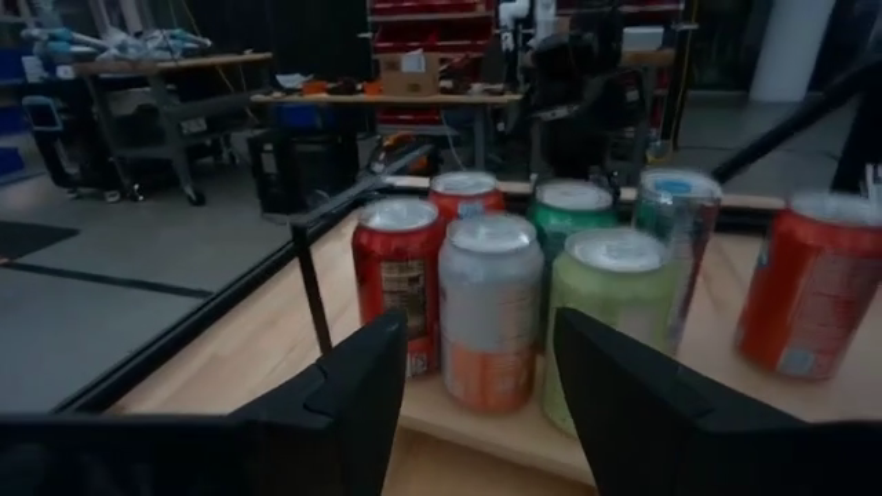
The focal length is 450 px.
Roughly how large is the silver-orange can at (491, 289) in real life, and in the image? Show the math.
Actual size: about 13.1 cm
Edges: (491, 211), (491, 412)
Apparent size = 412 - 211 = 201 px
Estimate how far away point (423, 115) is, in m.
3.302
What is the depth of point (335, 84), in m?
2.991
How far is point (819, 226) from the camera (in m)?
0.273
